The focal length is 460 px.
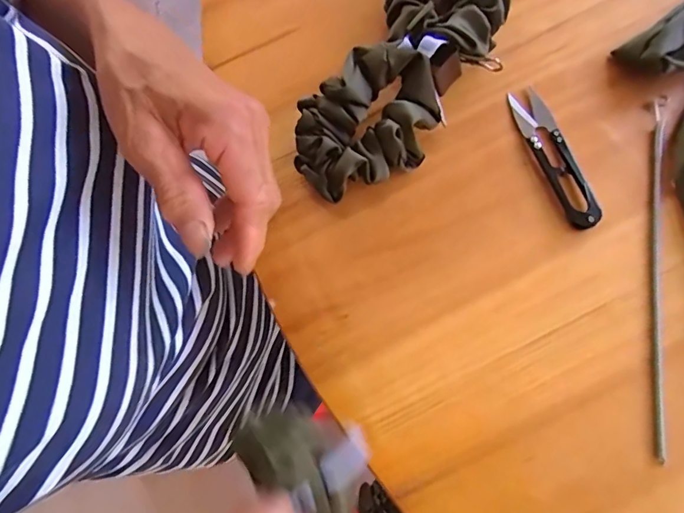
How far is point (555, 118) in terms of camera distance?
1.011ft

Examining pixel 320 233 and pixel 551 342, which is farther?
pixel 320 233

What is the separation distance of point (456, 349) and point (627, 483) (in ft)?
0.370

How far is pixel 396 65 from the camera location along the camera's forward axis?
0.907 ft

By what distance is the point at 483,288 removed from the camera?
28.4 cm

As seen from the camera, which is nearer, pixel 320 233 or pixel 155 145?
pixel 155 145

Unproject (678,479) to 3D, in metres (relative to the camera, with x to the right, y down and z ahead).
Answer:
(0.182, 0.120, 0.248)

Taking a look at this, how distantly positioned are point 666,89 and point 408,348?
0.776ft

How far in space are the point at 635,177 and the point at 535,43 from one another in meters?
0.116

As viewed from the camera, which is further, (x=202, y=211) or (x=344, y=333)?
(x=344, y=333)

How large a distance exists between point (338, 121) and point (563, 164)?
14.7 centimetres

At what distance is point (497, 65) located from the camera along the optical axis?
0.948 feet

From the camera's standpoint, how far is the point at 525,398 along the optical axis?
266mm

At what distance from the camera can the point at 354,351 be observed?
279mm

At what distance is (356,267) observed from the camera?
0.293 m

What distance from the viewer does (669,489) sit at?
0.247m

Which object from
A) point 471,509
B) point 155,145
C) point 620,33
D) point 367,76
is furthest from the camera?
point 620,33

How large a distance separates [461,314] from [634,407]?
0.107 meters

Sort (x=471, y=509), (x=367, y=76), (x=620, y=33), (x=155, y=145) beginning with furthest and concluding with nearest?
(x=620, y=33), (x=367, y=76), (x=471, y=509), (x=155, y=145)

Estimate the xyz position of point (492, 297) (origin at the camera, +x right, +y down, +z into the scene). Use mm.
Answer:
(93, 25, 282)

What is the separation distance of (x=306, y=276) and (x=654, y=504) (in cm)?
23.0

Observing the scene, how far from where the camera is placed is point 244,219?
0.212 meters

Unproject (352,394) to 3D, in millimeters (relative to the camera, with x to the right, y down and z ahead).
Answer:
(6, 82, 271)
